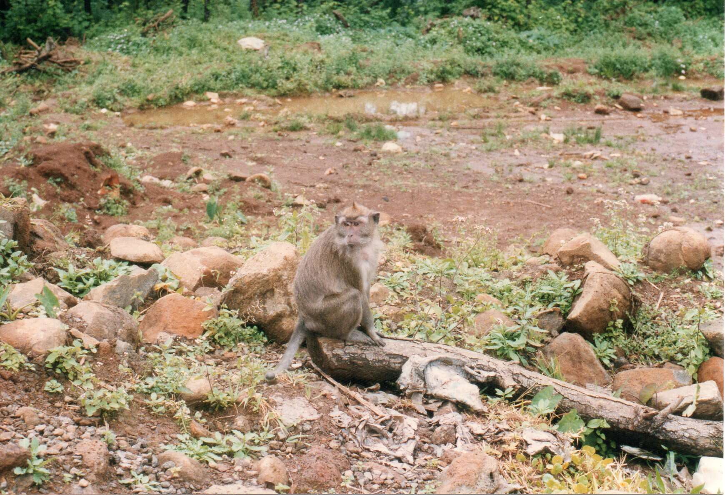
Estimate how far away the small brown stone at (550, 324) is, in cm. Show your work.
Endpoints: (553, 307), (553, 337)
True size ≈ 29.2 cm
Size in the image = 337 − 307 = 30 px
Focal length ≈ 700 px
Depth = focal length × true size / size in the image = 700 × 29.2 / 30 = 681.3 cm
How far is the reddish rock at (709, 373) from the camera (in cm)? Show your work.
Endpoints: (721, 357), (723, 397)
True size ≈ 36.5 cm
Size in the image = √((723 − 721)² + (397 − 357)²) = 40 px
Depth = focal length × true size / size in the image = 700 × 36.5 / 40 = 638.8 cm
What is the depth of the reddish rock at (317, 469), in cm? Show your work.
Endpoints: (296, 467), (349, 467)
True size ≈ 30.7 cm
Size in the image = 349 − 296 = 53 px
Depth = focal length × true size / size in the image = 700 × 30.7 / 53 = 405.5 cm
